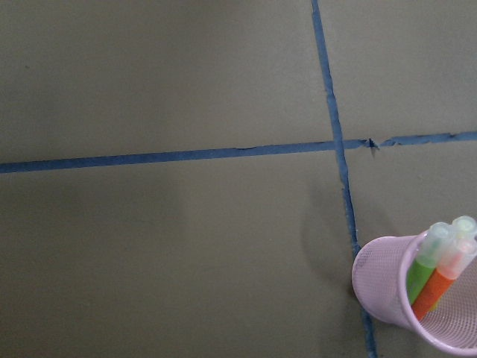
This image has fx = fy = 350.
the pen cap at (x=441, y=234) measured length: 3.4 centimetres.
